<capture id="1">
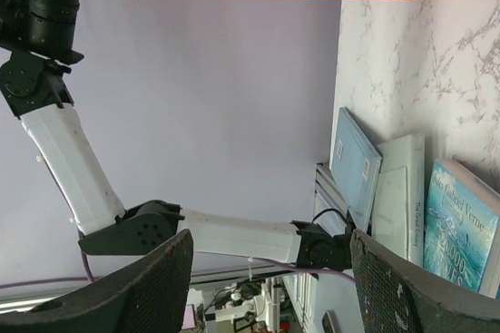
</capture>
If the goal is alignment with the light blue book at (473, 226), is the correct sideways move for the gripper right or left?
right
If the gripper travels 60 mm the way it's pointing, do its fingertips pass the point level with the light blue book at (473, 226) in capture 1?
nope
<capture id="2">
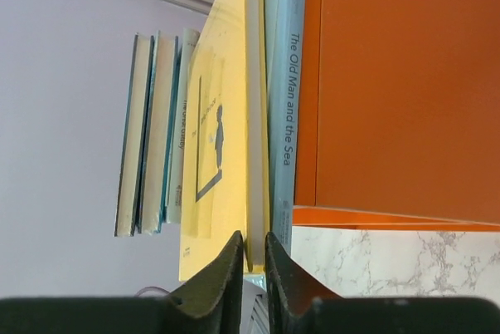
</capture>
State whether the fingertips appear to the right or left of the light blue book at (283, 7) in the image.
left
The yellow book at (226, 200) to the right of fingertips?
nope
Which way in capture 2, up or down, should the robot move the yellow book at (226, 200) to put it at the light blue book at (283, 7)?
up
